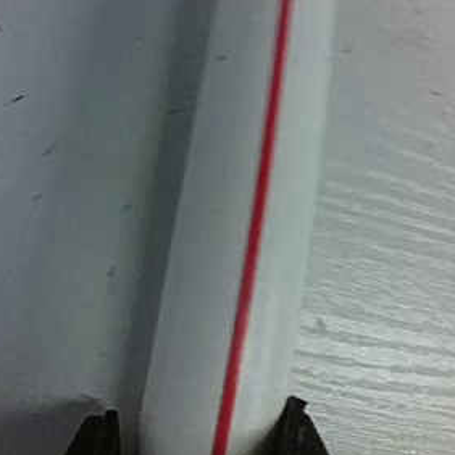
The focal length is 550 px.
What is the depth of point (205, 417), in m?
0.090
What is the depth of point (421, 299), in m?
0.115
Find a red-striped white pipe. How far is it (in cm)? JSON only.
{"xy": [229, 312], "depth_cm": 10.2}
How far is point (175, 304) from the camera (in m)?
0.107
